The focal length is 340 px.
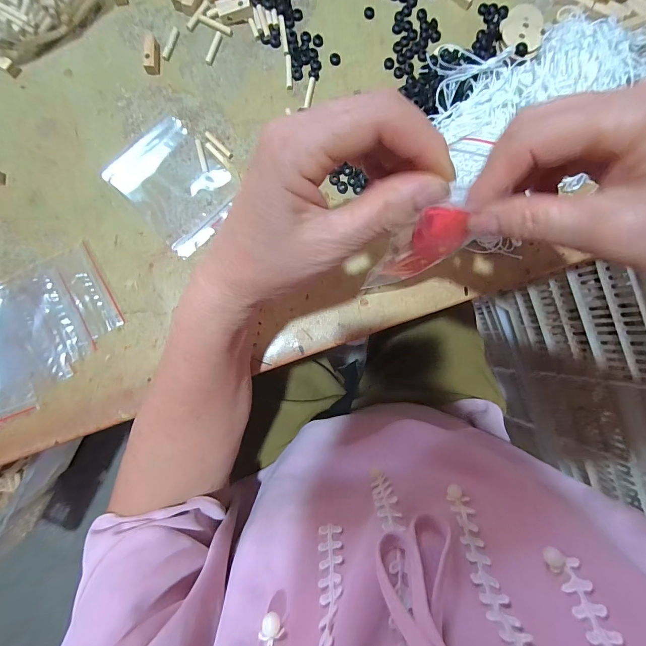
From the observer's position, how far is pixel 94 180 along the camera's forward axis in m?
0.298

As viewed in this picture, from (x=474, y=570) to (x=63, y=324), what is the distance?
1.157 feet

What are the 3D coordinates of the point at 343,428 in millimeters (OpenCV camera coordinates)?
(20, 106, 338)

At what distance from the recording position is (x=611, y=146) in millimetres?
130

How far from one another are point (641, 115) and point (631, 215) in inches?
1.39

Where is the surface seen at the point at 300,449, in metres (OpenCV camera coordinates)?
(-0.022, 0.121, 0.323)

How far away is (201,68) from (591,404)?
738mm

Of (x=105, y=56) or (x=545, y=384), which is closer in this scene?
(x=105, y=56)

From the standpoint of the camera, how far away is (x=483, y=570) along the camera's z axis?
0.634 feet

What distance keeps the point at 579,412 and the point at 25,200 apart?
840mm

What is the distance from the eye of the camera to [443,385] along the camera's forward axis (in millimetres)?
471

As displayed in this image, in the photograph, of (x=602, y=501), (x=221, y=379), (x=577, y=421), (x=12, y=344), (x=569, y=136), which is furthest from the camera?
(x=577, y=421)

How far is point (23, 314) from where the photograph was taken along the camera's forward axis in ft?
0.933

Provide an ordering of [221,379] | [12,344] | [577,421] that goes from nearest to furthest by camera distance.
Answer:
[221,379]
[12,344]
[577,421]

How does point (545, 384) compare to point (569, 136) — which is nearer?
point (569, 136)

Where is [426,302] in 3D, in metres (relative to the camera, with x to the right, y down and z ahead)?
(0.092, -0.018, 0.298)

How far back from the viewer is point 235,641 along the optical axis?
17.7 cm

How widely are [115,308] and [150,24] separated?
0.858 ft

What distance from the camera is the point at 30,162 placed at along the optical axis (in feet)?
0.978

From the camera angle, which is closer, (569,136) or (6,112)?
(569,136)

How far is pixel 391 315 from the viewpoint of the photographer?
298mm

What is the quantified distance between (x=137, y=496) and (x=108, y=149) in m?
0.292

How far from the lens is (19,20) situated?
291 millimetres
